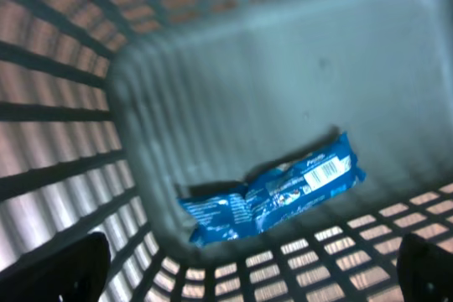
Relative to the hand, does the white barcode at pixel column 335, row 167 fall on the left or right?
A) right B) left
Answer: A)
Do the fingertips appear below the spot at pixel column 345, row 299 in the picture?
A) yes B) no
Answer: B)
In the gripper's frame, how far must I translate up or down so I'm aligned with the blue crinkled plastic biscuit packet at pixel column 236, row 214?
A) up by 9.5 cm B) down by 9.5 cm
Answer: B)
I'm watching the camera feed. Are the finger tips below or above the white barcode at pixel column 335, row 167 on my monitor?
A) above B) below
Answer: B)
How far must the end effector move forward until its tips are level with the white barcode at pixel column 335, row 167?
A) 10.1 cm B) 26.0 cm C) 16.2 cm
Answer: C)
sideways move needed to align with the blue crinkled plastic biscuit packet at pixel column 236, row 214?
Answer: left by 1.3 cm
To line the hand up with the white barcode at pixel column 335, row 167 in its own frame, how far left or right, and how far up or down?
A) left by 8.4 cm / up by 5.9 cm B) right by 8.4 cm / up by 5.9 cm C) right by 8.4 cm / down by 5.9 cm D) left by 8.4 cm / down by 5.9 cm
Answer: C)
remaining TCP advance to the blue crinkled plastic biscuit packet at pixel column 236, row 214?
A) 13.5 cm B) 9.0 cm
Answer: A)
